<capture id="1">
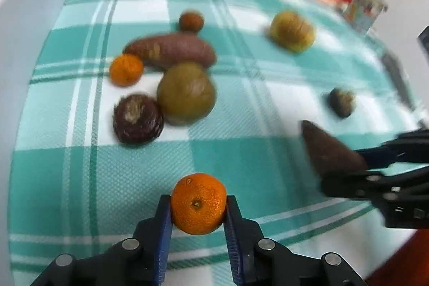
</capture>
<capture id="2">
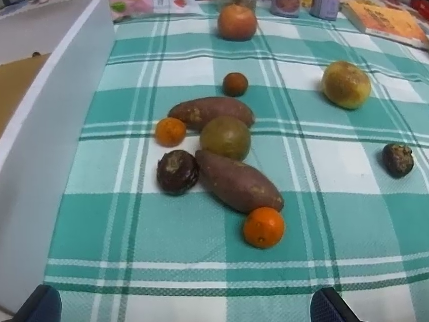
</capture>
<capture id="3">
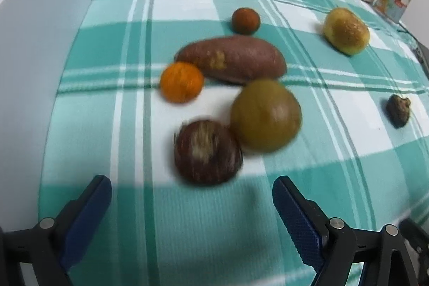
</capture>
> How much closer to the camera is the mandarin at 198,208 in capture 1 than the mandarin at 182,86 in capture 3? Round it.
0.05 metres
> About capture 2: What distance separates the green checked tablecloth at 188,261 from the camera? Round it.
Roughly 0.24 metres
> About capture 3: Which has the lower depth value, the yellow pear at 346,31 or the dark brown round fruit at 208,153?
The dark brown round fruit
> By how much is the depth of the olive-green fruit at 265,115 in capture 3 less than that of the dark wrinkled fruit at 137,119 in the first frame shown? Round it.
0.04 metres
